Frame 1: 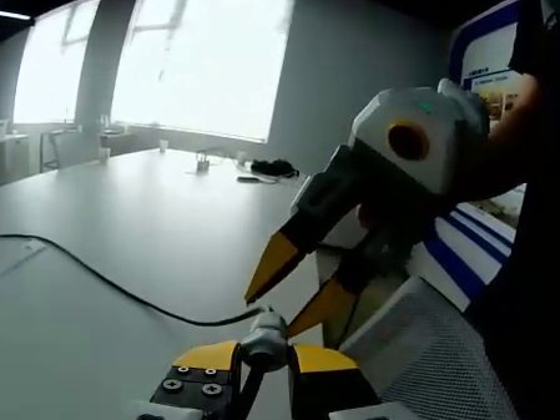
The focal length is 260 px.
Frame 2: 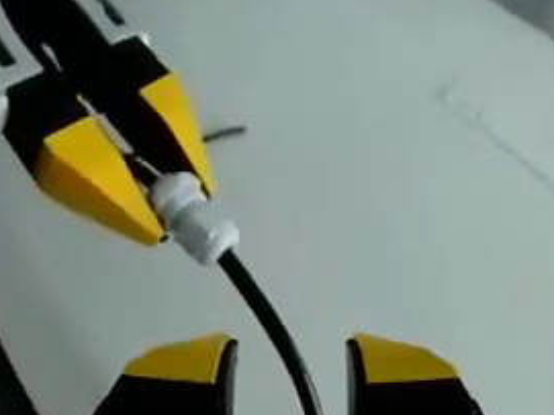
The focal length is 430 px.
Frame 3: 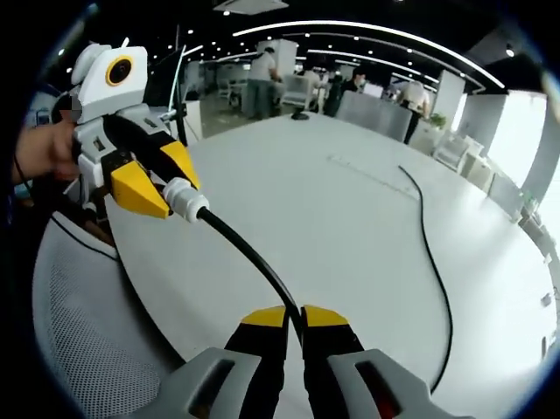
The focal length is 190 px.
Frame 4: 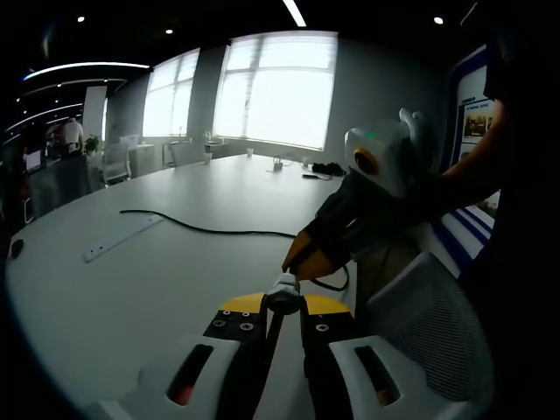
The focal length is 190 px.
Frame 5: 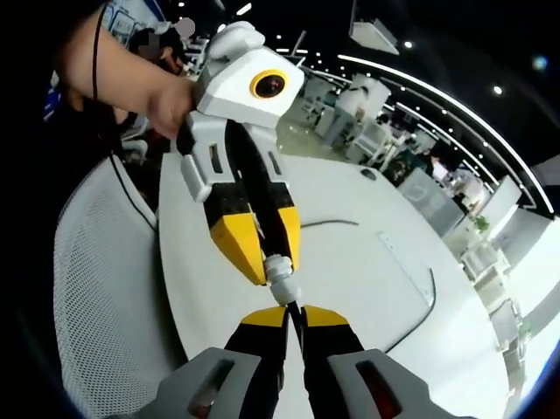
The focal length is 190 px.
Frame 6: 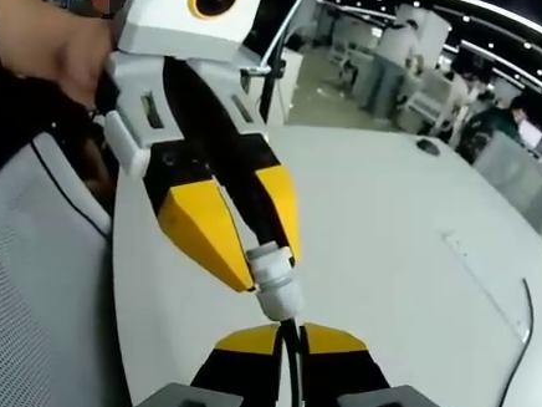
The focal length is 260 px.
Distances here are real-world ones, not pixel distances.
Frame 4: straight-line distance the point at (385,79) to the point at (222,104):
2.60 meters
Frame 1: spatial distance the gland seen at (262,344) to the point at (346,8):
2.82 meters
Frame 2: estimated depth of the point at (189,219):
0.13 meters
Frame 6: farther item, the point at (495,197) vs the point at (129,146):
the point at (495,197)
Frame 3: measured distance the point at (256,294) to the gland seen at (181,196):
0.18 meters
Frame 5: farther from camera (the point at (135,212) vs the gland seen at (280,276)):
the point at (135,212)
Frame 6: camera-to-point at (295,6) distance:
0.45 meters
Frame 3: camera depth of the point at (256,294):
0.23 meters
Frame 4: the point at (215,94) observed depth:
2.65 meters
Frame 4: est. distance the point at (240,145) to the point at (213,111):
0.91 meters
